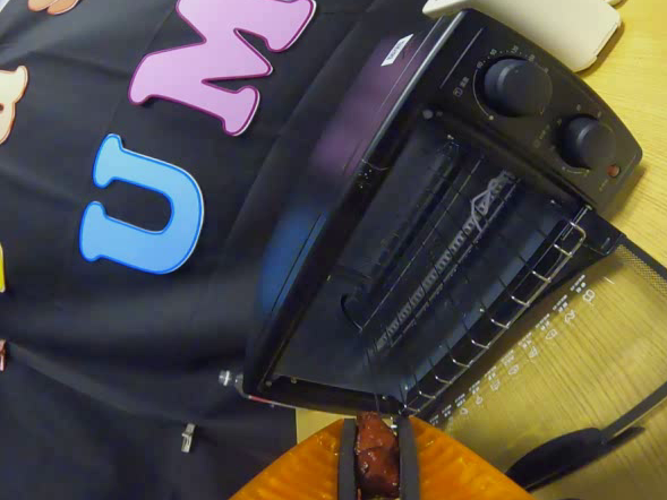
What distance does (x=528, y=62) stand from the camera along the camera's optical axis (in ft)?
0.48

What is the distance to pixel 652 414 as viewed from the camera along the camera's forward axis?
0.13 metres

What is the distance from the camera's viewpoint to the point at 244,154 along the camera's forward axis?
75.5cm

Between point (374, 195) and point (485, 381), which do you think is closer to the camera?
point (374, 195)

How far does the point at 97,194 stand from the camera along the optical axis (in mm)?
758

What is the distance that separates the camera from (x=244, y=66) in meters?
0.67

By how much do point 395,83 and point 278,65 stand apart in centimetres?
60.1

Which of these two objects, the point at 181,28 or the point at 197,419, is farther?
the point at 197,419

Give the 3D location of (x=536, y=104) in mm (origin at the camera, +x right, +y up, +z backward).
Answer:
(101, 89, -157)

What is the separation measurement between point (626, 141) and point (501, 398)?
247 mm

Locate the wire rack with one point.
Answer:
(477,286)

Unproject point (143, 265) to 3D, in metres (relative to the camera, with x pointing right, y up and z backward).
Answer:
(-0.479, -0.036, -0.846)

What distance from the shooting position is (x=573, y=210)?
20.6 centimetres

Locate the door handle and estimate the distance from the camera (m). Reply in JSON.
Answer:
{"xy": [571, 456], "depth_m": 0.164}

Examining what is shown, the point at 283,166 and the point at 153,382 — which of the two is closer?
the point at 283,166

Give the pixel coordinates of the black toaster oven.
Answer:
(430, 224)

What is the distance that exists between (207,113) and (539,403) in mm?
791

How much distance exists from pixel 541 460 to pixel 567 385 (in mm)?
65

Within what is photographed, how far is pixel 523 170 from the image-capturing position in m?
0.19

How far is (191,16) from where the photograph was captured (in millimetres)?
594
